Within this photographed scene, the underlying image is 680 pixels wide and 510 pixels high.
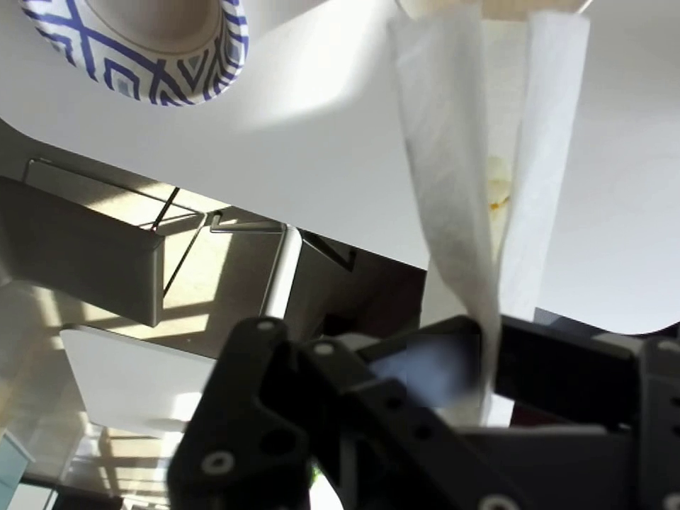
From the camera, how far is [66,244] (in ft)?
4.35

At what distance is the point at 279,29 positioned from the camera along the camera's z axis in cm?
37.3

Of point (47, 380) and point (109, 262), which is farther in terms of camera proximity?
point (47, 380)

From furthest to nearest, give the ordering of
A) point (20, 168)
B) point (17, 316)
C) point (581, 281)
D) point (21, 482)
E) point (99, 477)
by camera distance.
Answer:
point (99, 477), point (21, 482), point (17, 316), point (20, 168), point (581, 281)

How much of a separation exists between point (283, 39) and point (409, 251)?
26.4 cm

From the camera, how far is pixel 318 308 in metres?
2.30

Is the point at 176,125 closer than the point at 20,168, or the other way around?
the point at 176,125

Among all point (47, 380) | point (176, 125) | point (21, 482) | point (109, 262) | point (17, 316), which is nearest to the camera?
point (176, 125)

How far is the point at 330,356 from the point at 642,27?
327 mm

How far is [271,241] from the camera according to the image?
1977 millimetres

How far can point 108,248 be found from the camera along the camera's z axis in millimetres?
1306

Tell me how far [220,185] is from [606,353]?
0.47 metres

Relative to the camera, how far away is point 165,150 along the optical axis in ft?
1.67

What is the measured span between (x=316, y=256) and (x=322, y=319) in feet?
1.66

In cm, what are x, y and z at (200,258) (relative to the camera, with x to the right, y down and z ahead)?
(-56.4, 1.6, 214.6)

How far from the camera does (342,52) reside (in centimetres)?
37.8

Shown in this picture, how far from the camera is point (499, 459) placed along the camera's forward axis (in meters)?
0.07

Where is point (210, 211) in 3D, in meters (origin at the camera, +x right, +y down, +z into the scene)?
(-0.466, -0.157, 1.899)

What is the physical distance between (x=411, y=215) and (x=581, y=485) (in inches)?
17.38

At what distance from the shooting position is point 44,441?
5.12 meters

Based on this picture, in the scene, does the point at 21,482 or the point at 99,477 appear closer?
the point at 21,482

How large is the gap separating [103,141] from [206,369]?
617 millimetres

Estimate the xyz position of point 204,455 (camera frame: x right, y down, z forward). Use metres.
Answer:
(-0.022, 0.033, 0.088)
